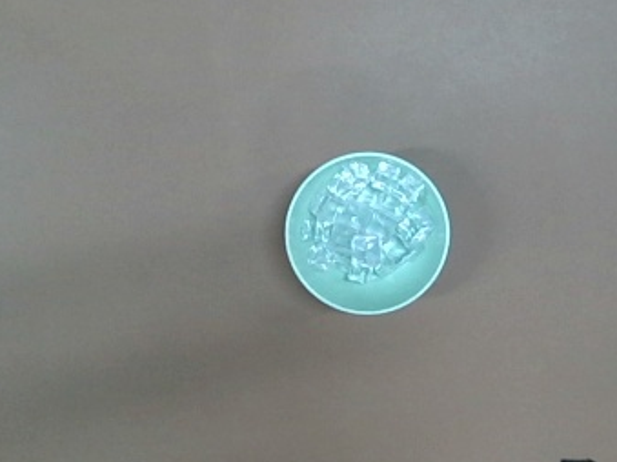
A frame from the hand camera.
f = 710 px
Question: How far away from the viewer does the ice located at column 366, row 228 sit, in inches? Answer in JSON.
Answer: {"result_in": 23.5}

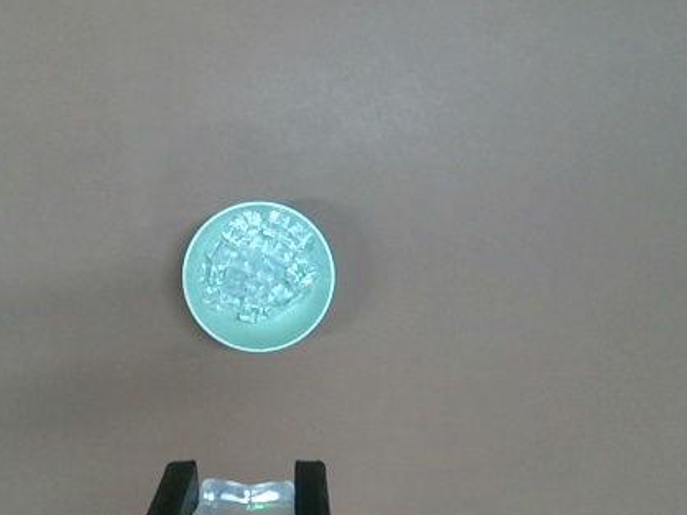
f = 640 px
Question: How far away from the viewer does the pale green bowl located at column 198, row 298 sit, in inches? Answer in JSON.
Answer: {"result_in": 22.3}

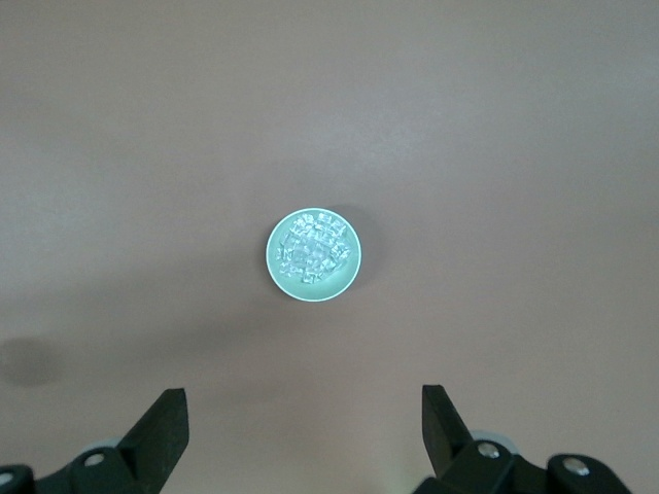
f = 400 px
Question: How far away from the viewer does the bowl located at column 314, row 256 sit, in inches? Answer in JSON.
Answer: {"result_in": 23.2}

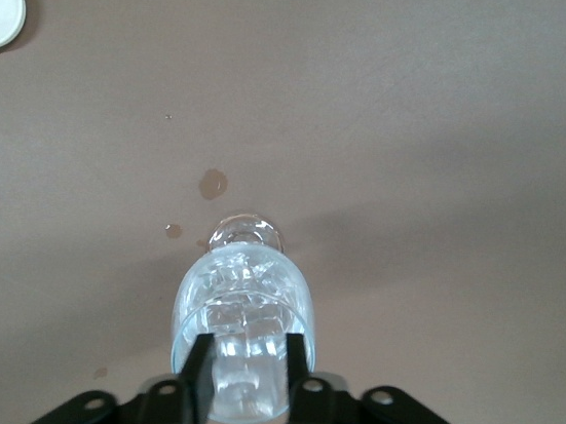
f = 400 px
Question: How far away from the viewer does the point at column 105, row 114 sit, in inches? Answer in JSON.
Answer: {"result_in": 13.4}

